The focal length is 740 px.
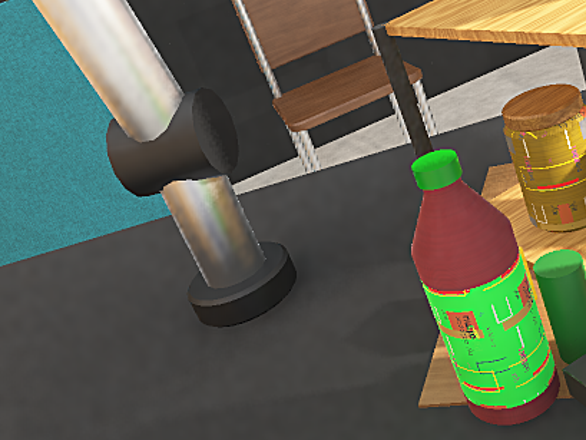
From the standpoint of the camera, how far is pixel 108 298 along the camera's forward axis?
3.243ft

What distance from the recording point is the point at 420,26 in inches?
24.70

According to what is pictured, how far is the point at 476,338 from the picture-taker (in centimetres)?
48.6

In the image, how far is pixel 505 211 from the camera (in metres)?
0.755

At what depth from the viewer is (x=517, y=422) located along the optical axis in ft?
1.679

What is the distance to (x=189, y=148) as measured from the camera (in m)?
0.718

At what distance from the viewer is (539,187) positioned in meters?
0.657

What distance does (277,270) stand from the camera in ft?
2.611

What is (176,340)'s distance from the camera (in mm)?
820
